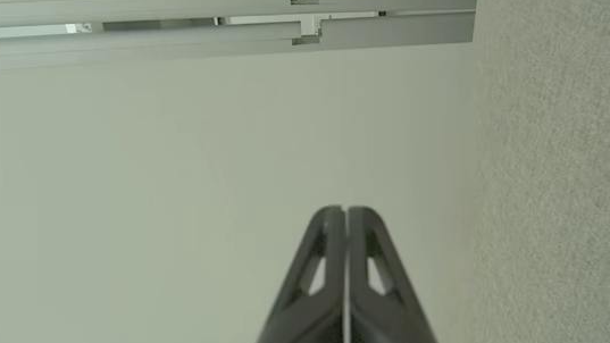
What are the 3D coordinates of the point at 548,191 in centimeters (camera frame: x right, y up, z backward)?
(12.1, -1.0, -27.5)

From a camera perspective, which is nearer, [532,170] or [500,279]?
[532,170]

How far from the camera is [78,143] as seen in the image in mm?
809

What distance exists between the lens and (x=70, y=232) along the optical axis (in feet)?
2.945

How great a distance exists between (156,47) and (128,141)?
15.2 cm

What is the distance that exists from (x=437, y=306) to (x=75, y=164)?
63.1 centimetres

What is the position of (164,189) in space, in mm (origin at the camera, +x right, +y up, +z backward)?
(-212, -26, -856)

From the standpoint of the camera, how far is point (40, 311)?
99.6 cm

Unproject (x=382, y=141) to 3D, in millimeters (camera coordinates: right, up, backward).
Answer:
(113, 44, -817)

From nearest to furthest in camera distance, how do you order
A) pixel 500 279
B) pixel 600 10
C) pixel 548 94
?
pixel 600 10 → pixel 548 94 → pixel 500 279

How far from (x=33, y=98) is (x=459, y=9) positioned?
57.6 centimetres

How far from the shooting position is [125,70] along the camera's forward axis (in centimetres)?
75.2

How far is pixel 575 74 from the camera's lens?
245 mm

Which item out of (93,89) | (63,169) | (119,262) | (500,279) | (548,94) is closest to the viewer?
(548,94)

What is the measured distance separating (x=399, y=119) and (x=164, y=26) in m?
0.341

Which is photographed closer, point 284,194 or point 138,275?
point 284,194

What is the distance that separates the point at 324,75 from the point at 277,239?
29.4cm

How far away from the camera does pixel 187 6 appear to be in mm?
703

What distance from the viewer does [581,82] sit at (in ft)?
0.785

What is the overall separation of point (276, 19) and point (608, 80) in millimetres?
543

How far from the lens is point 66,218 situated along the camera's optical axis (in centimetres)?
88.2

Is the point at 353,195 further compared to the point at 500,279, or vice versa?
the point at 353,195

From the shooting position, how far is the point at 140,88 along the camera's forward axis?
76.5cm
